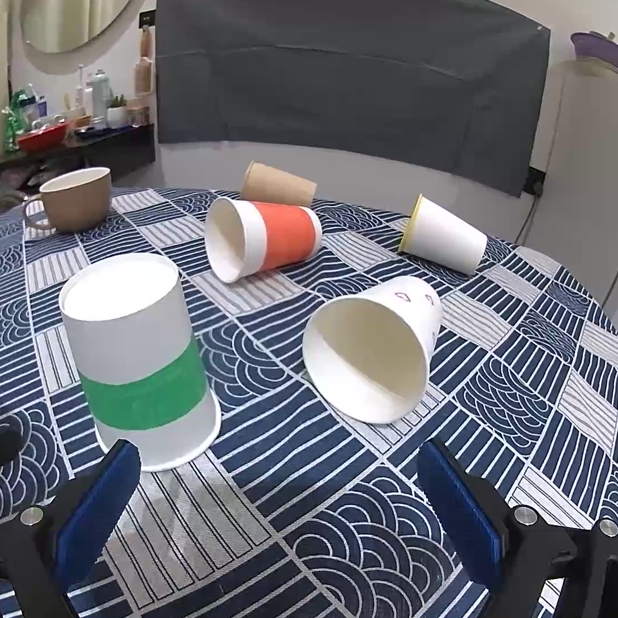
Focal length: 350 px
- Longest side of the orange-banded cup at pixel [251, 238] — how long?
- 0.105 meters or so.
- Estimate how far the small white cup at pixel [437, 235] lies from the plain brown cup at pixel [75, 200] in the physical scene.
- About 0.424 meters, straight-line.
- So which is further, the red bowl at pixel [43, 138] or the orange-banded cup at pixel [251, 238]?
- The red bowl, it's more distant.
